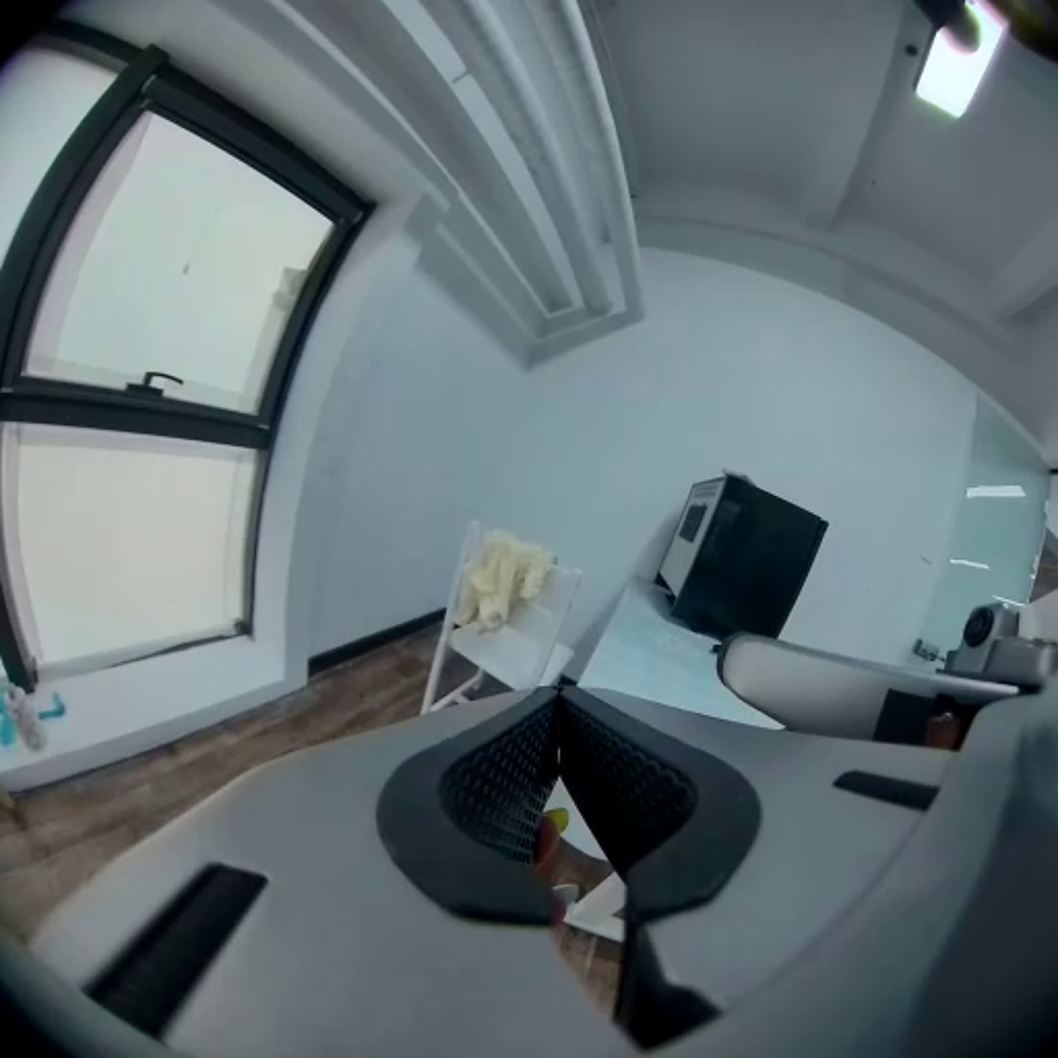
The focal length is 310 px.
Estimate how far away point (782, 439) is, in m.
1.234
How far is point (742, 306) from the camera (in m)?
1.252
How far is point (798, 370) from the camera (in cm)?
118.3
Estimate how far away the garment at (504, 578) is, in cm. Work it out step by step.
Real size ≈ 25.1 cm
Opposite edges: (481, 630), (521, 542)
Size in pixels = √((521 − 481)² + (630 − 542)²) = 97 px
Depth = focal length × real size / size in pixels = 310 × 25.1 / 97 = 80.2 cm
